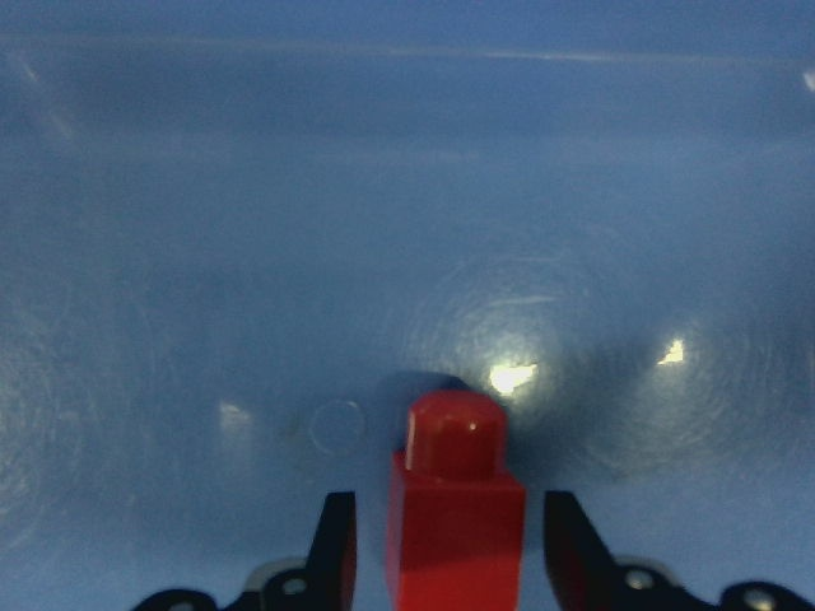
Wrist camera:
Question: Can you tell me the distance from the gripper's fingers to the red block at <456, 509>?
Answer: 1.9 cm

